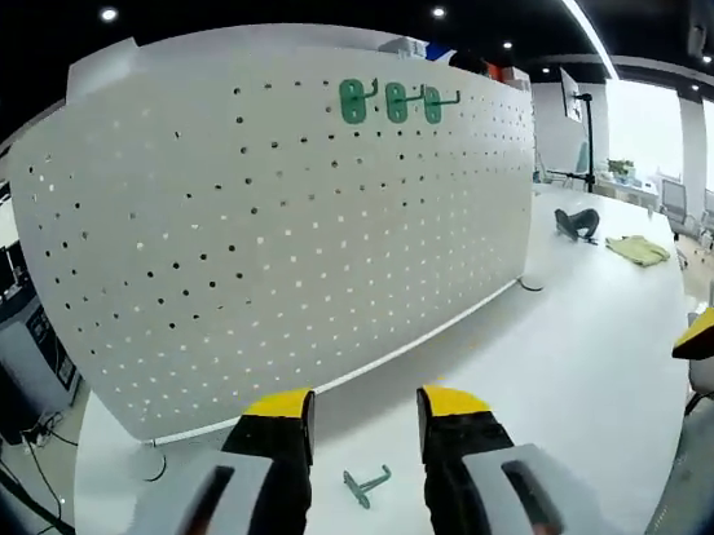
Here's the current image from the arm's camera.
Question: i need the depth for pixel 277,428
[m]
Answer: 0.075 meters

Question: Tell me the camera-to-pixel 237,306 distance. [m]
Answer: 0.231 meters

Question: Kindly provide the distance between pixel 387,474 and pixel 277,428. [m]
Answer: 0.202 meters

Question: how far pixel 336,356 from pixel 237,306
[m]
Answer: 0.135 meters

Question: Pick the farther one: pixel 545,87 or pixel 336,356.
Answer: pixel 545,87

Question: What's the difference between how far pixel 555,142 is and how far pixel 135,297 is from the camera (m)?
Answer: 3.401 meters

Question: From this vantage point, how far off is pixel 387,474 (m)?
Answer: 0.204 meters

